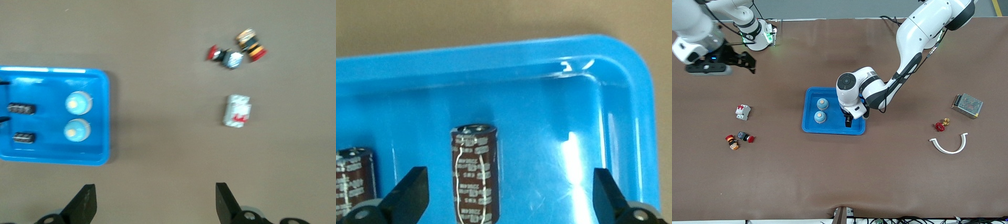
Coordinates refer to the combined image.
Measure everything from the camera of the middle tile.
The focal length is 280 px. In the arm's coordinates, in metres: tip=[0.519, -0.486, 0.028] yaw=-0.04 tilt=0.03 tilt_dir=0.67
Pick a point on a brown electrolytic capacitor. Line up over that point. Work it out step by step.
Brown electrolytic capacitor: at (475, 175)
Spot straight below the gripper: (512, 162)
Error right in the picture ~ -0.020 m
Error up in the picture ~ 0.006 m (measured parallel to the ground, though from here the point appears below the landing spot)
Picture right, in the arm's axes = (cos(yaw), sin(yaw)) = (cos(-0.04), sin(-0.04)) = (0.999, -0.040)
Picture up, in the arm's axes = (-sin(yaw), cos(yaw)) = (0.040, 0.999)
Move = error right * picture right + error up * picture up = -0.020 * (0.999, -0.040) + 0.006 * (0.040, 0.999) = (-0.020, 0.007) m
Goal = tip + move = (0.519, -0.486) + (-0.020, 0.007) = (0.499, -0.479) m
Distance to move = sqrt((-0.020)**2 + 0.007**2) = 0.021 m
Already lined up (within 0.02 m)? 0.021 >= 0.02, so no
